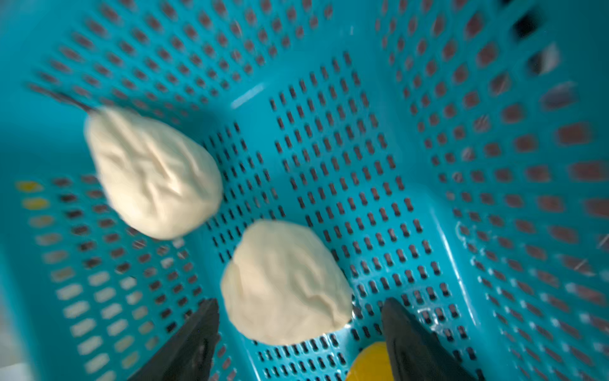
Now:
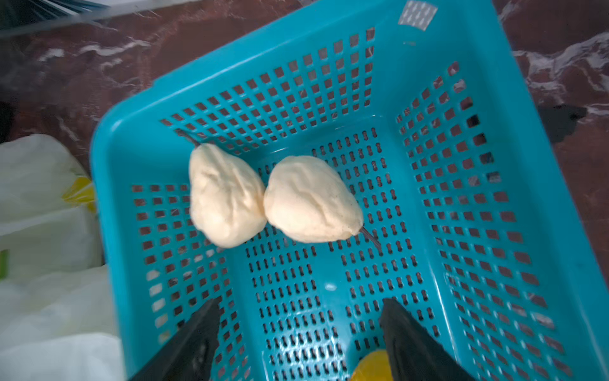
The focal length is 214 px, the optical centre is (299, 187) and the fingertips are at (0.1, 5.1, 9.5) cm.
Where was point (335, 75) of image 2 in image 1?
out of view
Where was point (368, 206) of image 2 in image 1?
[350, 162]
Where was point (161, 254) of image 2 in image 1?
[83, 263]
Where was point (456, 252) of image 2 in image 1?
[476, 209]
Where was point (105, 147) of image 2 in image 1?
out of view
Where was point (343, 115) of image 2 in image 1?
[300, 38]
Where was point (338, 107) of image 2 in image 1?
[287, 27]
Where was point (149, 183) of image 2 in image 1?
[49, 177]
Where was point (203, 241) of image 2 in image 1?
[148, 238]
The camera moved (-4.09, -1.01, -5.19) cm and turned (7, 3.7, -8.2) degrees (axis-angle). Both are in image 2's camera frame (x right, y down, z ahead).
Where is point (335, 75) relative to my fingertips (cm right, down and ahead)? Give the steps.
In image 1: out of view, so can't triangulate
Depth by eye ≈ 16.2 cm
Right of the camera ≈ 2.7 cm
Down from the camera ≈ -7.9 cm
From the fingertips = (right, down, depth) - fingertips = (2.7, -7.9, 16.2) - (0.1, 5.1, 9.5) = (2.6, -13.0, 6.7) cm
Would the fingertips close on that exact spot? no
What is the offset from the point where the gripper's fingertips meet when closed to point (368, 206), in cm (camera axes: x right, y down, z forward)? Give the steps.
In image 1: (350, 162)
Lens distortion: small
With the camera's turn undone = (350, 162) rotated by (-7, -3.7, 8.2) degrees = (337, 195)
Parallax in x = 337 - 368 = -31 px
Pixels from centre = 337 - 299 = 38 px
Depth = (focal length · move right - pixels from centre · move ahead) / parallax = (214 · (-4.09) - 38 · (-5.19)) / (-31) = (-875.26 - (-197.22)) / (-31) = -678.04 / (-31) = 21.9 cm
Right of the camera = (x - centre x) · depth / focal length = (368 - 299) · 21.9 / 214 = 7.1 cm
Down from the camera = (y - centre y) · depth / focal length = (206 - 187) · 21.9 / 214 = 1.9 cm
From the fingertips = (right, down, depth) - fingertips = (7.1, 1.9, 21.9) - (0.1, 5.1, 9.5) = (7.0, -3.2, 12.4) cm
Would the fingertips close on that exact spot? no
